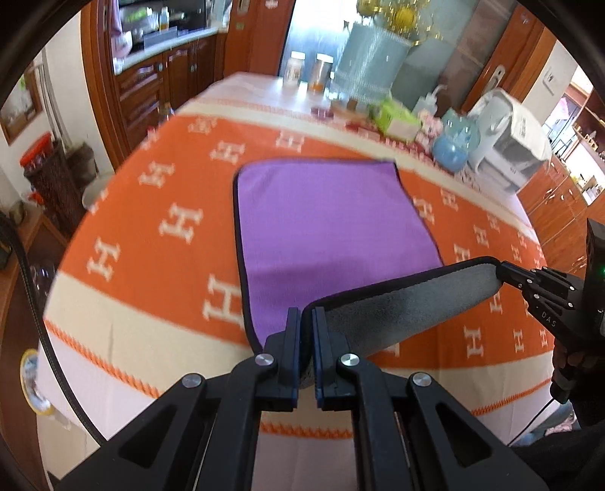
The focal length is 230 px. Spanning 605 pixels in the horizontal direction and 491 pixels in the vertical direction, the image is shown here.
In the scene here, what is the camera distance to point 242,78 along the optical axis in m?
0.520

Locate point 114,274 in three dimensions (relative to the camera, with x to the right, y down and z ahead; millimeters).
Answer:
(-219, 21, 207)

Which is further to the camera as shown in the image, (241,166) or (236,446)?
(241,166)

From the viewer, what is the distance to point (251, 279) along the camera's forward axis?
0.791ft

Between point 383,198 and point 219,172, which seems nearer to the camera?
point 219,172

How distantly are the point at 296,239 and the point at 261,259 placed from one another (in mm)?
50

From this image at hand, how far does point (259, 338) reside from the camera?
212 millimetres

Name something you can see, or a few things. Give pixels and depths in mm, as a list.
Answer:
- grey underside [408,306]: 144 mm
- purple towel [324,223]: 298 mm

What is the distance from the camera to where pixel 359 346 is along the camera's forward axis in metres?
0.128

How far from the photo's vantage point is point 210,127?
1.194 feet

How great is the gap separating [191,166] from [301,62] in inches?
18.25

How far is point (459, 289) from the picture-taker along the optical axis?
0.161 m

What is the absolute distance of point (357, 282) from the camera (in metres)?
0.266

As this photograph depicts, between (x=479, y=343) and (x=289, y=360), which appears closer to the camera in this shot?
(x=289, y=360)

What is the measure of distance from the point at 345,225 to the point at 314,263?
75 millimetres

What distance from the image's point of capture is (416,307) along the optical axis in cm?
14.5

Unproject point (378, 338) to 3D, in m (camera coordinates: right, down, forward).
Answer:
(0.048, 0.051, 0.132)

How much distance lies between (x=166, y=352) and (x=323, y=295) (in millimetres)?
177
